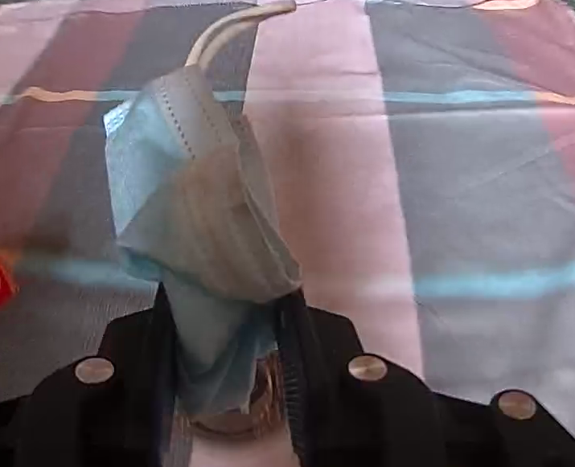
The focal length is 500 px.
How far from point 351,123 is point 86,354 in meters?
0.289

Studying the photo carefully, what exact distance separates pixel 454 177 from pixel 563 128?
14.0 cm

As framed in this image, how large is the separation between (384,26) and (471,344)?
39.0 cm

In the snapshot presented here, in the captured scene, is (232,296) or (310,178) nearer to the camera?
(232,296)

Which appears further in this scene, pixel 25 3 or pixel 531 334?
pixel 25 3

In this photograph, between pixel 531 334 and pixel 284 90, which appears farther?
pixel 284 90

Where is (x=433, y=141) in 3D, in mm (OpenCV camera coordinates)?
(127, -76, 410)

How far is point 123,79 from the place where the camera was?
0.487 meters

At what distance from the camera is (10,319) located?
0.310 meters

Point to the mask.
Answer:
(195, 209)

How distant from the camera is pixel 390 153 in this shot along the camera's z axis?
406 mm

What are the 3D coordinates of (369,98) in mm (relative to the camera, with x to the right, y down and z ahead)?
(79, -125, 450)

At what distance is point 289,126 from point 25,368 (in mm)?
293

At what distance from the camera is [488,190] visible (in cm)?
37.4

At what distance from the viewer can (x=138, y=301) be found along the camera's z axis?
0.323 metres

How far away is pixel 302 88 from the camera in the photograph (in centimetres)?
46.5

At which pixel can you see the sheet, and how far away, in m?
(481, 153), 0.399 m

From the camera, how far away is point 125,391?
0.082m

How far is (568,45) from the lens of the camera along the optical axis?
1.614 feet
